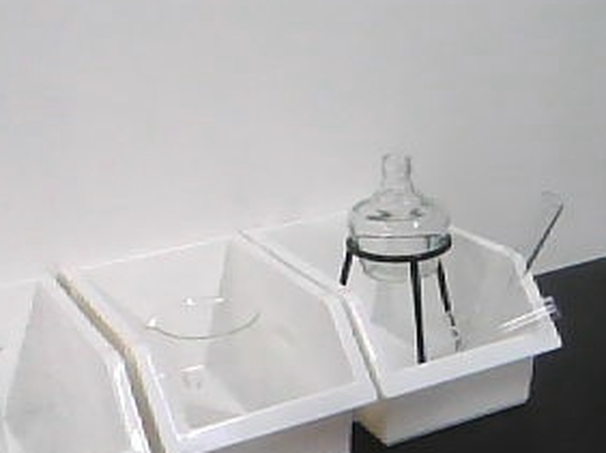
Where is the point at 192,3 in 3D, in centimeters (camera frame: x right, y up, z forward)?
(-8.5, 17.2, 82.5)

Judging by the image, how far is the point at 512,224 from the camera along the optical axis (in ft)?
3.400

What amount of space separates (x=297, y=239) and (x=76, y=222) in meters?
0.188

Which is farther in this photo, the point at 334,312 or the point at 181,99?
the point at 181,99

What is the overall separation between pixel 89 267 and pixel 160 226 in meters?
0.067

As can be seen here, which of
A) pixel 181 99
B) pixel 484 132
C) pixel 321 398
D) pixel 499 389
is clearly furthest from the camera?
pixel 484 132

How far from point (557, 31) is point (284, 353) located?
43.9 centimetres

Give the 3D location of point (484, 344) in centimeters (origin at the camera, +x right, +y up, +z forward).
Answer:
(14.3, -9.3, 83.0)

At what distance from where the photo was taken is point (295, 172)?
35.70 inches

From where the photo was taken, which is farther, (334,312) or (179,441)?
(334,312)

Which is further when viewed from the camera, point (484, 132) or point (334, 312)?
point (484, 132)

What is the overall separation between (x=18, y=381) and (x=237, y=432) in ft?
0.723

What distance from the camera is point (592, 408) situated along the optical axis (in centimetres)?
79.5

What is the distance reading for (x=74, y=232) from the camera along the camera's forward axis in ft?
2.710

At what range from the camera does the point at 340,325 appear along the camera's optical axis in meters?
0.727

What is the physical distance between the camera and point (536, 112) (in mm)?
1014

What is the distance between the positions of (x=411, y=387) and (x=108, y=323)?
0.212 metres

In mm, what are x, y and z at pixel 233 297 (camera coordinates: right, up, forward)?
(-57, -57, 856)

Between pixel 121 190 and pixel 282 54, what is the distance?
0.172 m

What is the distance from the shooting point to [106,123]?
0.816 m

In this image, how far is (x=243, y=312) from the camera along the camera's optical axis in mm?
836

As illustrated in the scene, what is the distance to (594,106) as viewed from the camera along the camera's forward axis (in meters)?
1.045

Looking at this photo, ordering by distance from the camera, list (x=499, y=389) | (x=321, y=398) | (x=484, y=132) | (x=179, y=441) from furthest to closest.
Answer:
1. (x=484, y=132)
2. (x=499, y=389)
3. (x=321, y=398)
4. (x=179, y=441)
